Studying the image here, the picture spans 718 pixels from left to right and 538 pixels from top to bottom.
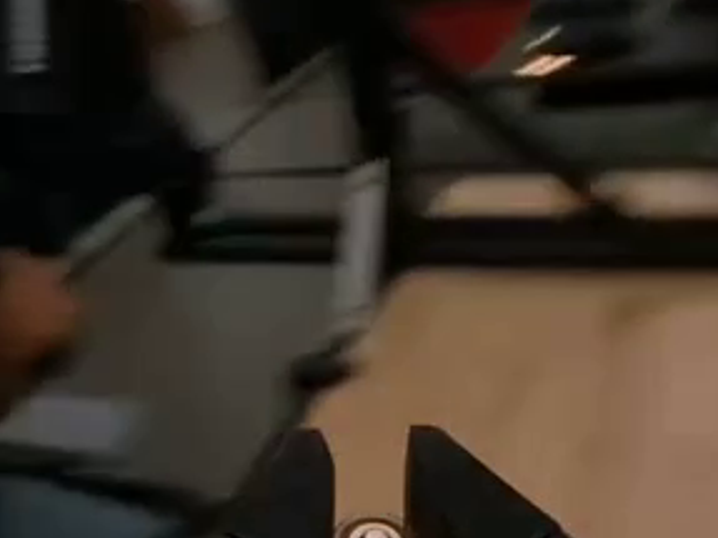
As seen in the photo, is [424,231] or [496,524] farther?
[424,231]

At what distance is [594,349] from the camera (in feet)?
2.055

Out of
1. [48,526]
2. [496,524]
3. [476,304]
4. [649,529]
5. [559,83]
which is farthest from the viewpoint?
[559,83]

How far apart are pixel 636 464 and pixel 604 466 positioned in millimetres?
19

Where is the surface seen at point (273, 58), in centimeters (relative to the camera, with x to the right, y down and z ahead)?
(-42.3, -101.4, 399.7)

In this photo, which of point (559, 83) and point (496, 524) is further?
point (559, 83)

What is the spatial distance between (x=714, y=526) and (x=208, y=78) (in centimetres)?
416.6

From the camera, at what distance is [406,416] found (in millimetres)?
596

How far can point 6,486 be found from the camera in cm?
86.5

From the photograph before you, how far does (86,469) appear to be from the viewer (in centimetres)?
94.1

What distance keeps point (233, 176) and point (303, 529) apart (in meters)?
3.264

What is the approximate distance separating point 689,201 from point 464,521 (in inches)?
29.45

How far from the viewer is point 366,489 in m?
0.539

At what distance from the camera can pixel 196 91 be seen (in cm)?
423.1

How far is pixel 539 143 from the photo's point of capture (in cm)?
68.8

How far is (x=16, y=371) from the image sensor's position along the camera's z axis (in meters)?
0.639

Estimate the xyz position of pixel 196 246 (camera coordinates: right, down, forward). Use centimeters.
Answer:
(-17.8, -2.4, 87.6)

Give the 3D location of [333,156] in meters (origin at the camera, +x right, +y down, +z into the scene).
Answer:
(-0.105, -0.432, 3.197)

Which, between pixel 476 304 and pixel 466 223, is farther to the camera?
pixel 466 223

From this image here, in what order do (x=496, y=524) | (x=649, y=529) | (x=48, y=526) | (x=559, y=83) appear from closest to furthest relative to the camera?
(x=496, y=524)
(x=649, y=529)
(x=48, y=526)
(x=559, y=83)

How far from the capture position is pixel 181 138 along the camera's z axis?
842 mm

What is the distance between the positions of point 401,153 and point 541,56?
351mm

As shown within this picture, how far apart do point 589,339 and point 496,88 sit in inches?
18.43
